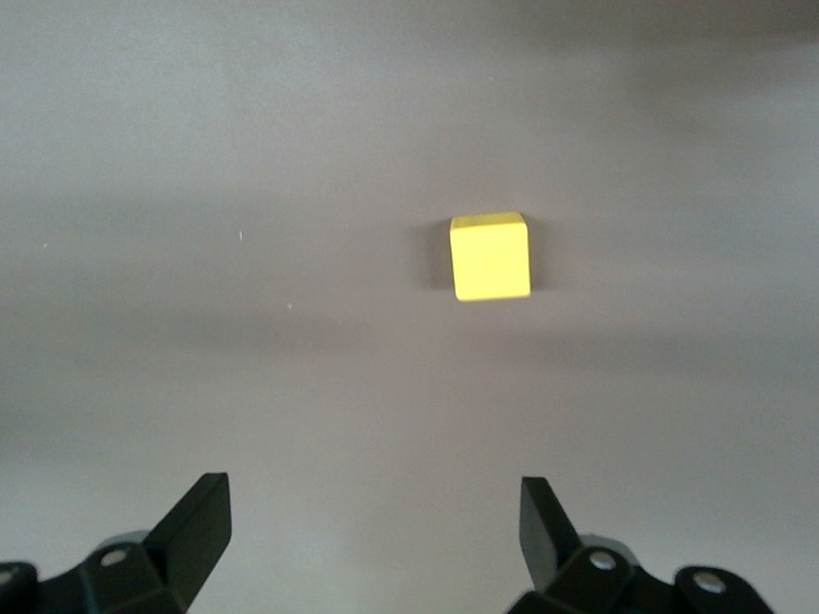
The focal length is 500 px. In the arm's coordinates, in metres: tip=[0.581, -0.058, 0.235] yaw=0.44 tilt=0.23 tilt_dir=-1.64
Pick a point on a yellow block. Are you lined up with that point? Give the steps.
Yellow block: pixel (490, 243)
Where the gripper would land: (430, 289)
Gap right in the image ≈ 0.044 m
Gap up in the image ≈ 0.046 m
Image right, in the arm's axes = (cos(yaw), sin(yaw)) = (cos(0.44), sin(0.44)) = (0.905, 0.426)
Image up, in the arm's axes = (-sin(yaw), cos(yaw)) = (-0.426, 0.905)
Move = gap right × image right + gap up × image up = 0.044 × (0.905, 0.426) + 0.046 × (-0.426, 0.905) = (0.020, 0.060) m
New position = tip + move = (0.581, -0.058) + (0.020, 0.060) = (0.601, 0.002) m
Distance to move = √(0.020² + 0.060²) = 0.063 m
Lined up (within 0.02 m)? 0.063 ≥ 0.02, so no
